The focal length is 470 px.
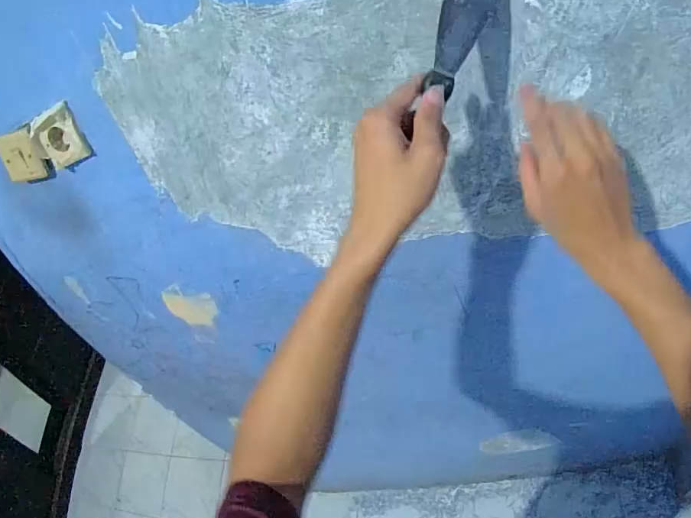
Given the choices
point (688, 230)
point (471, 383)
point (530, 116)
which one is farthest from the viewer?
point (471, 383)

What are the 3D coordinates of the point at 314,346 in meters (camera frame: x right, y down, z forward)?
(-0.025, 0.066, 0.352)

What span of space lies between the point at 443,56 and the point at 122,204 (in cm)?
48.9

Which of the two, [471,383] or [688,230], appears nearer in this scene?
[688,230]

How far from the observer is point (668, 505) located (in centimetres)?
110.7

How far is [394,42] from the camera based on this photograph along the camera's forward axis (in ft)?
1.345

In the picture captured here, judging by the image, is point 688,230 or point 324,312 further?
point 688,230

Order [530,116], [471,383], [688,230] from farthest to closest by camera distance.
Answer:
[471,383]
[688,230]
[530,116]

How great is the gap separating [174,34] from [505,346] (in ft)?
2.248

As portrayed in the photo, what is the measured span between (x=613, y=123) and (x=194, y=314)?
2.302 ft

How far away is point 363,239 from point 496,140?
23.0cm

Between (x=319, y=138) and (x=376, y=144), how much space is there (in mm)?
189

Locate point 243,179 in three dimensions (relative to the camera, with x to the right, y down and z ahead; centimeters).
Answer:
(-12.6, -9.4, 55.8)

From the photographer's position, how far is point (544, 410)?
0.957 metres

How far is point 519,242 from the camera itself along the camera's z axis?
58.2 cm

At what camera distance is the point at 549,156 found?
32.2cm

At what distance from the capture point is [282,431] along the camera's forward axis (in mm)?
353

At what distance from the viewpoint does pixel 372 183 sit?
1.100ft

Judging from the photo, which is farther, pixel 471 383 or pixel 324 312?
pixel 471 383

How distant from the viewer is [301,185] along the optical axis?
0.558 metres

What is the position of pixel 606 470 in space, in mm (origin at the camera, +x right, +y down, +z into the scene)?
(842, 732, 1288)

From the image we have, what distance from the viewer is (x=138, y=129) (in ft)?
1.711

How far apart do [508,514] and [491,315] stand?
100.6 centimetres
